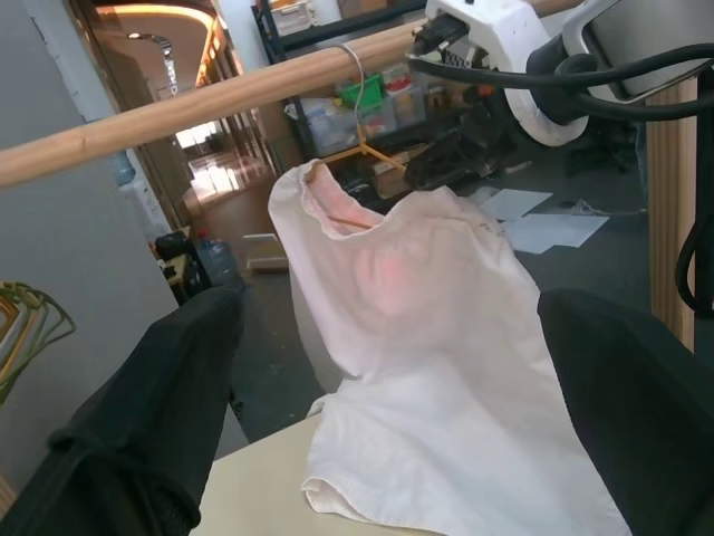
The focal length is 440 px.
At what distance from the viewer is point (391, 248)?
0.39m

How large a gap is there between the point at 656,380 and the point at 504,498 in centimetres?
35.5

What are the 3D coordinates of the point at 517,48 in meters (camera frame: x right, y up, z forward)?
(0.089, 0.124, 0.240)

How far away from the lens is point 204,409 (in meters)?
0.08

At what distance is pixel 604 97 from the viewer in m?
0.22

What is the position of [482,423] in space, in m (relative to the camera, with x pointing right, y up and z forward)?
(0.119, -0.143, 0.413)

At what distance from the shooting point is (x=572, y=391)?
88mm

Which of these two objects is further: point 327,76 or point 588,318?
point 327,76

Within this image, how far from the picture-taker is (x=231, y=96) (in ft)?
0.93

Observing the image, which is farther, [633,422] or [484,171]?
[484,171]

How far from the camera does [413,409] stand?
1.461 ft

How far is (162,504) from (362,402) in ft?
1.36

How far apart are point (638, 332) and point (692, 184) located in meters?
0.42

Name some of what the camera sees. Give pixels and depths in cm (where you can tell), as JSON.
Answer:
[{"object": "shorts", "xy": [413, 370]}, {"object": "wooden rod", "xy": [169, 112], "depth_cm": 28.8}, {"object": "wire hanger", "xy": [376, 152]}]

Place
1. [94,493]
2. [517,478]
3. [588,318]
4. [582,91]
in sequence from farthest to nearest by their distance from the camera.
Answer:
[517,478] → [582,91] → [588,318] → [94,493]

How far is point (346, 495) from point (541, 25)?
40.2 centimetres

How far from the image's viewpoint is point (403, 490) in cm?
39.8

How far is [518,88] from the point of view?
0.22 metres
